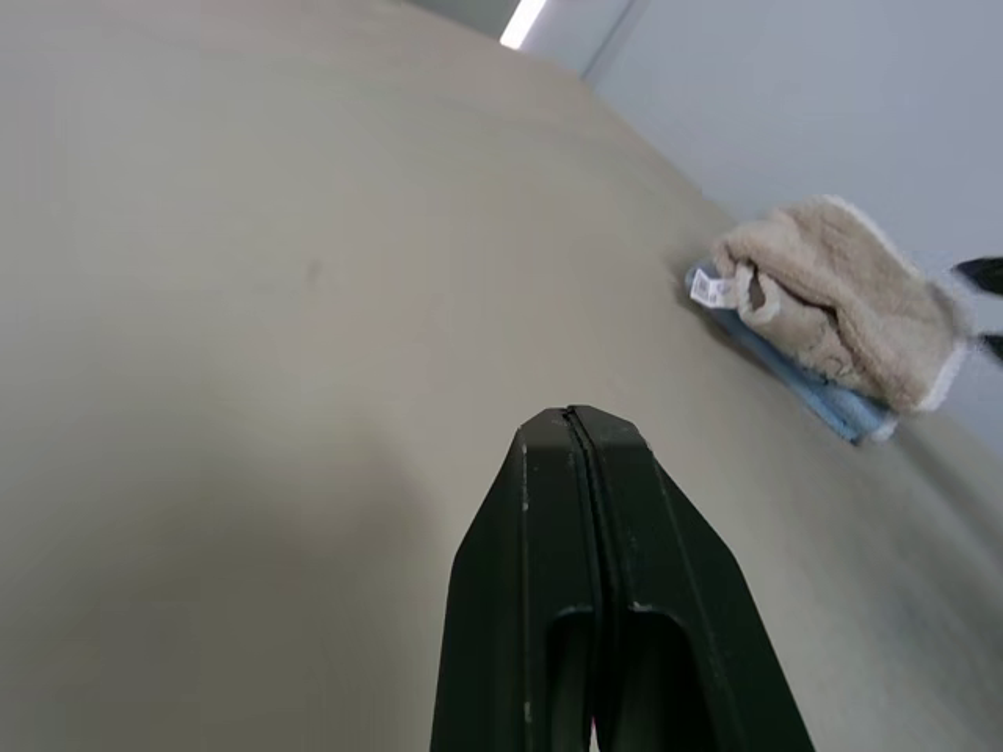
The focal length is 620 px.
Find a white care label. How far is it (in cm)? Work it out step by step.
Pixel: (715, 293)
Endpoints: (691, 284), (735, 298)
Apparent size = sqrt((735 - 691)^2 + (298 - 284)^2) = 46 px
True size: about 2.8 cm
Depth = focal length * true size / apparent size = 620 * 2.8 / 46 = 37.7 cm
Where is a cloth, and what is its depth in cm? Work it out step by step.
Pixel: (826, 289)
Endpoints: (757, 221), (941, 402)
Apparent size = sqrt((941 - 757)^2 + (402 - 221)^2) = 258 px
True size: about 14.9 cm
Depth = focal length * true size / apparent size = 620 * 14.9 / 258 = 35.8 cm
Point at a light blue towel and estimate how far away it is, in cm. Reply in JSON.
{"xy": [851, 414], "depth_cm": 38.2}
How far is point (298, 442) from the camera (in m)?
0.158
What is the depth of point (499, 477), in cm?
7.3
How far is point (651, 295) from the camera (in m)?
0.380
